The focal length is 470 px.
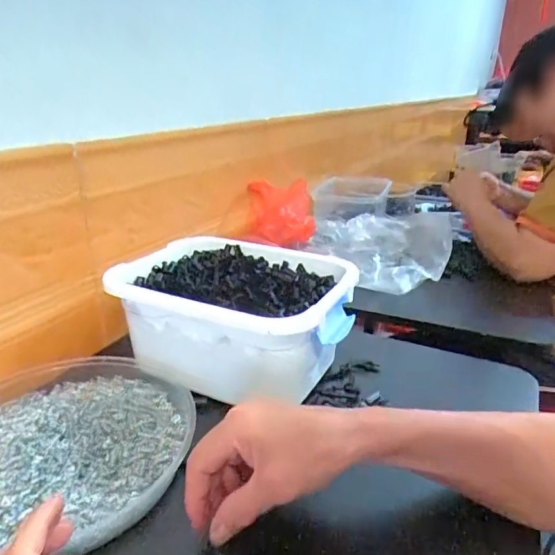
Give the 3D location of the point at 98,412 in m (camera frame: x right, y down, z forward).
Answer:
(-0.167, 0.125, 0.434)

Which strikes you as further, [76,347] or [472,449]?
[76,347]

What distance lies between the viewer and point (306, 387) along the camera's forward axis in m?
0.53

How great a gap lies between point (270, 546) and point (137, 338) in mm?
251

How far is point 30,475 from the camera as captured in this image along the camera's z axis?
371mm

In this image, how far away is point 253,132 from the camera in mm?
855

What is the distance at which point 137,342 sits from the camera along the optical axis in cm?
51.0

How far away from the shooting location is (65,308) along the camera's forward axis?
22.01 inches

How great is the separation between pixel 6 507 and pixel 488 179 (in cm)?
110.6

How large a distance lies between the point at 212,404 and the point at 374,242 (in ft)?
1.63

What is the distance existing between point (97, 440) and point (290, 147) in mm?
774

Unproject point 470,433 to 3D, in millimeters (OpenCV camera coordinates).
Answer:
(141, 114, 341)

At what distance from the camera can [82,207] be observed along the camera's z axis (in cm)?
55.2

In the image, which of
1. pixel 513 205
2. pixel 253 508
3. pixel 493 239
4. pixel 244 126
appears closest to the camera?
pixel 253 508

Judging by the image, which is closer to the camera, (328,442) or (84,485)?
(328,442)

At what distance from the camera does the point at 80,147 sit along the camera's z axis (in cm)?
52.1

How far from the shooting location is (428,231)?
0.92 metres

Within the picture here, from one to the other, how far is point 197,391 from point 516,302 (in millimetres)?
626

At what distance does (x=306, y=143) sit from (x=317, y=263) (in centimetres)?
62.7

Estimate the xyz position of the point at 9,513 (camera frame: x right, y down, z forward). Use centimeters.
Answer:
(-19.8, 17.4, 34.5)

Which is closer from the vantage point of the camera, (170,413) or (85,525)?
(85,525)

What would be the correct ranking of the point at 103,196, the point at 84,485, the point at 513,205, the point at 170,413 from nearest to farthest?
1. the point at 84,485
2. the point at 170,413
3. the point at 103,196
4. the point at 513,205

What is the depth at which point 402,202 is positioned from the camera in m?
1.30
